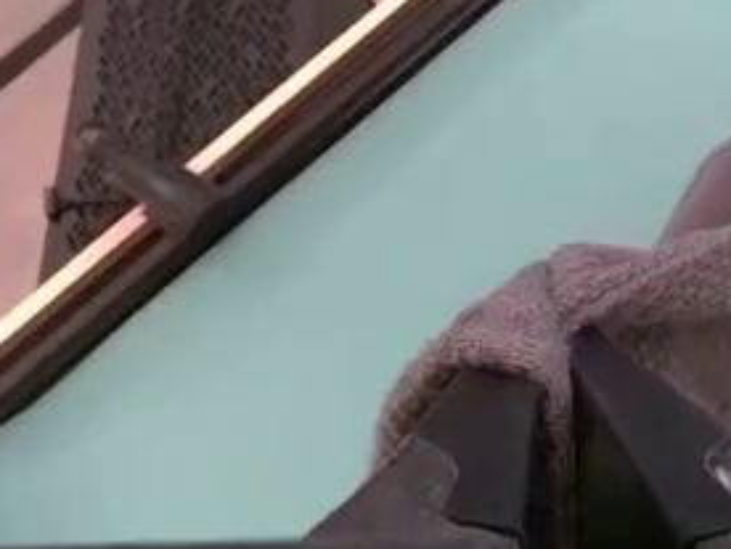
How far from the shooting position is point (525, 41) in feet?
1.242

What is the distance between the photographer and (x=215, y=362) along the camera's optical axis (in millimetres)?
356

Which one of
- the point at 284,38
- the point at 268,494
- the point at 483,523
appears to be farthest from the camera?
the point at 284,38

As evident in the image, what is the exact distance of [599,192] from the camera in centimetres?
33.3

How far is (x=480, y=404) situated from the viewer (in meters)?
0.082

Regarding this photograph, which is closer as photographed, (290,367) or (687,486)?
(687,486)

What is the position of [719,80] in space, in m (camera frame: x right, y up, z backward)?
(0.147, 0.080, -0.337)

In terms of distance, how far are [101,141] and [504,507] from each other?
1.119ft

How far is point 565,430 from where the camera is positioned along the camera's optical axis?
0.293 feet

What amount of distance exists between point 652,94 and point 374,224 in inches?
5.07

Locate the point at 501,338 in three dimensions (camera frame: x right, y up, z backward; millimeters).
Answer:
(15, -7, -96)

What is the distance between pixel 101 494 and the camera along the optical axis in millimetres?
344

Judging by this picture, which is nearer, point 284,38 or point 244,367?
point 244,367

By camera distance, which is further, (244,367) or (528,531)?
(244,367)

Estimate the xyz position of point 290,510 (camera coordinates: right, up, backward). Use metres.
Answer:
(-0.026, -0.084, -0.318)

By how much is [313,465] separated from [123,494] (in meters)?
0.076

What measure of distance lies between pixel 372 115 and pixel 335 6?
492mm

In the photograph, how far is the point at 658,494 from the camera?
6.4cm

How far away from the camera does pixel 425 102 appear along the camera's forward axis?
381 millimetres

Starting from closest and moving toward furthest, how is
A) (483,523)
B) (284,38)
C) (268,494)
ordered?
1. (483,523)
2. (268,494)
3. (284,38)

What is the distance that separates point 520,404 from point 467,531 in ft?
0.078

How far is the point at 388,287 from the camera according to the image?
34.6cm
